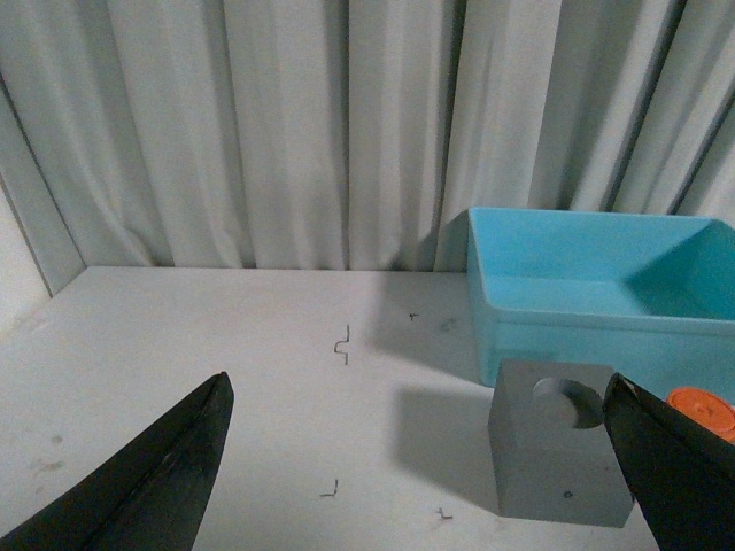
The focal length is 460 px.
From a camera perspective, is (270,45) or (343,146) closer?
(270,45)

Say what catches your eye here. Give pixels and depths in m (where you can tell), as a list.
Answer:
- box (574, 316)
- round-recess cube (551, 454): 0.303 m

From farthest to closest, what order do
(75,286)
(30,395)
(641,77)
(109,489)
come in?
(75,286), (641,77), (30,395), (109,489)

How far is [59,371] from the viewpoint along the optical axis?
0.494 meters

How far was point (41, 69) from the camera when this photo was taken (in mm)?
506

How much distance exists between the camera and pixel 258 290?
62.4 centimetres

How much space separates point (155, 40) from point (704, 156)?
0.662 metres

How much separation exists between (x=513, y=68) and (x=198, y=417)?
524 millimetres

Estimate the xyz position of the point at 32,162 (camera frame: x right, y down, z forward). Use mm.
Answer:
(-422, -152, 573)

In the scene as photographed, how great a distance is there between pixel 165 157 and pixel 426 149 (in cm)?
32.2

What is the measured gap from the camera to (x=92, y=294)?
618 millimetres

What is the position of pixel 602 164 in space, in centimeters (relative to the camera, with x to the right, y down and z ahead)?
(29.3, -14.7, 56.7)

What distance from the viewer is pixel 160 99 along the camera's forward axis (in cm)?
52.6

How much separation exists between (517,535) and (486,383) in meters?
0.154

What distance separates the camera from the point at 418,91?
0.521m

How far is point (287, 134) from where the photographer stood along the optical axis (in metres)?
0.550

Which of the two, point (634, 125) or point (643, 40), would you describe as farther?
point (634, 125)

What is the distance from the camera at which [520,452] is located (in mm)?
307
